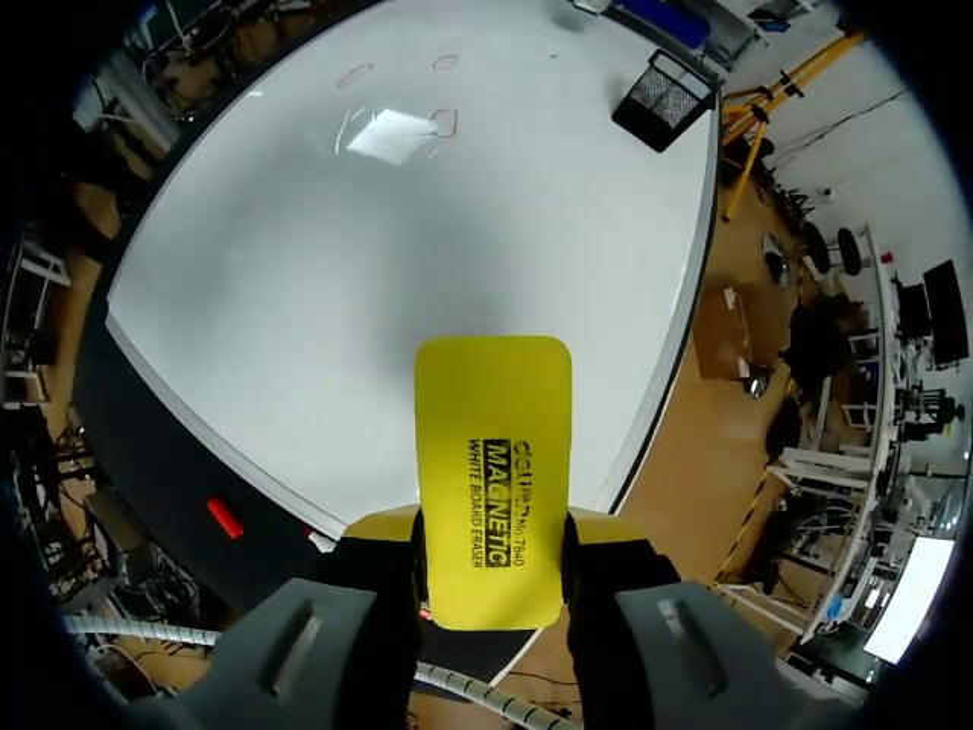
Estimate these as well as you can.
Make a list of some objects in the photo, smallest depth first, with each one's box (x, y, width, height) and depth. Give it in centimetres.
1. white desk: [106, 0, 612, 537]; 22.1 cm
2. cardboard box: [692, 286, 61, 94]; 101.0 cm

